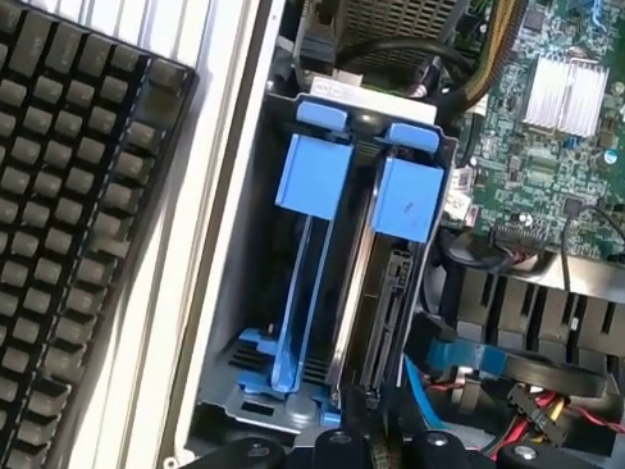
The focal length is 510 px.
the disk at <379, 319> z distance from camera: 18.3 cm
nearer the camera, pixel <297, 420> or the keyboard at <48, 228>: Pixel <297, 420>
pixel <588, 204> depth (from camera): 30.7 cm
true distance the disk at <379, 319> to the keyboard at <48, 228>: 22.8 cm
